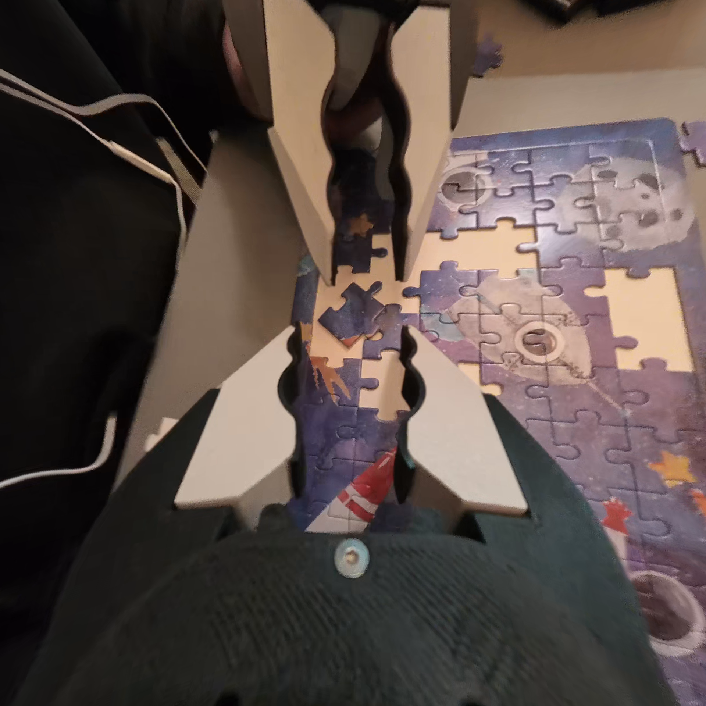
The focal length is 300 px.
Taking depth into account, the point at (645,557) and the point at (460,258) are 16.0 cm apart.
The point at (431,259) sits 17.6 cm from the camera.
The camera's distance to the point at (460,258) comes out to 17.3 cm.
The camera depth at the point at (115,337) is 17.9 cm.
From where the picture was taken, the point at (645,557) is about 12.3 cm away.
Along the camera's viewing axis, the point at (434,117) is 12.3 cm out.
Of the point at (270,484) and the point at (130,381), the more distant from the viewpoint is the point at (130,381).
